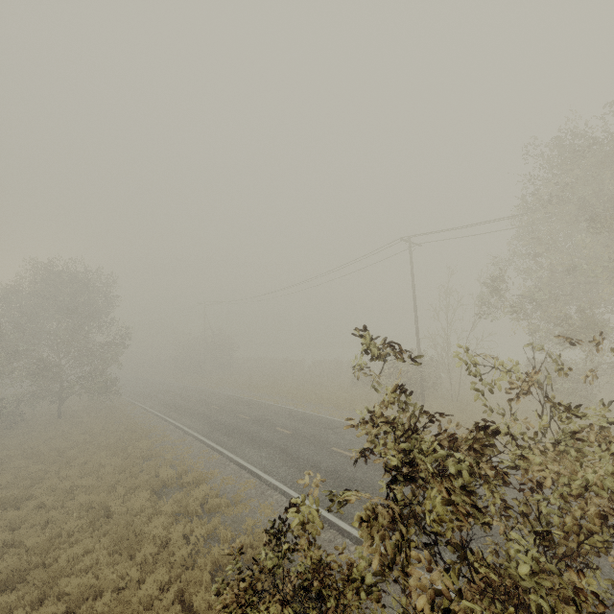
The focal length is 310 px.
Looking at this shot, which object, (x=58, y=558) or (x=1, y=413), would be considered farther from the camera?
(x=1, y=413)

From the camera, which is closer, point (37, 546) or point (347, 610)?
point (347, 610)

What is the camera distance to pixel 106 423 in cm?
2483

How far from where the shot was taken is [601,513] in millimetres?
3195

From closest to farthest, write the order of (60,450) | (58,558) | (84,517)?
(58,558) < (84,517) < (60,450)

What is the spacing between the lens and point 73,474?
602 inches

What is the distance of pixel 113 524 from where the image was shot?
10.9 metres

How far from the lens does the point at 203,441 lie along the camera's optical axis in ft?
60.3

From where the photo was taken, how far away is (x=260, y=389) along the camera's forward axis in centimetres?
3105

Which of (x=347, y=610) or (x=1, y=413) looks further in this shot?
(x=1, y=413)

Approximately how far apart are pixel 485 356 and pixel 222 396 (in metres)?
29.2

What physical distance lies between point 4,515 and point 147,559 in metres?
7.53

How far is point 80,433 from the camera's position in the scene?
23.6 m

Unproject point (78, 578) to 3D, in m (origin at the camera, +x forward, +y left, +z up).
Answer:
(8.55, 6.37, -7.57)

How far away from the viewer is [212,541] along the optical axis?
31.6 feet

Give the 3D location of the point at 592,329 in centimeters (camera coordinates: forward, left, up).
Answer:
(1356, -1261, -100)

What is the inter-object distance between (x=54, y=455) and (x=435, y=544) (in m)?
22.0

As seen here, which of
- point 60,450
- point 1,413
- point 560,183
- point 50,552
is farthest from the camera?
point 1,413

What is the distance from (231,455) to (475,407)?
15.3 meters

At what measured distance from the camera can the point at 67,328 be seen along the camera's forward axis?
25.3m

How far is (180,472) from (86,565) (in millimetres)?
5184

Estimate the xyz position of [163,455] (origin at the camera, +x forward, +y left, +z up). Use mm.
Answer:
(17031, 7957, -8223)
